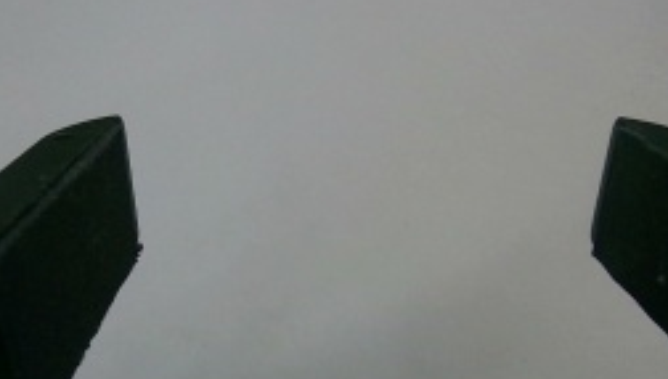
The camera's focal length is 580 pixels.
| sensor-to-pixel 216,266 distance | 201 mm. |
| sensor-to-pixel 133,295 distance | 193 mm. |
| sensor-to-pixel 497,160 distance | 238 mm. |
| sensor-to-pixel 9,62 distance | 287 mm. |
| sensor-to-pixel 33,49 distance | 296 mm. |
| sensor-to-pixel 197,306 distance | 190 mm. |
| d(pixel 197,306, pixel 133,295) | 22 mm. |
